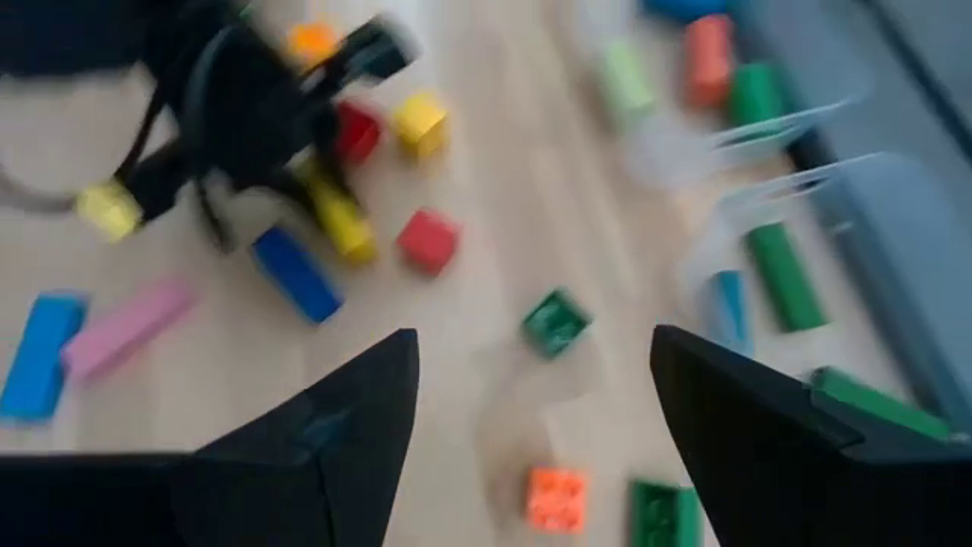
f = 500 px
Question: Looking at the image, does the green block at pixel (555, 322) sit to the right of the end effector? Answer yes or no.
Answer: Yes.

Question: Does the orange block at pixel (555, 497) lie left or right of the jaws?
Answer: Right.

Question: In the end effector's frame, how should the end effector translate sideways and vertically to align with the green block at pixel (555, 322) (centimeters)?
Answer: Right by 3.5 cm, down by 8.5 cm.

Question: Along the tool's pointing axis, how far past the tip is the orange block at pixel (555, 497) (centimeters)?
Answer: Approx. 12.3 cm.

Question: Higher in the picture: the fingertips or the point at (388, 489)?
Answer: The fingertips.

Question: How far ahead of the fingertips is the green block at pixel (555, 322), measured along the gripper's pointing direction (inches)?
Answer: Approx. 7.4 in.

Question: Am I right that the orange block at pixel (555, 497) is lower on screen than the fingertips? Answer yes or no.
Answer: Yes.

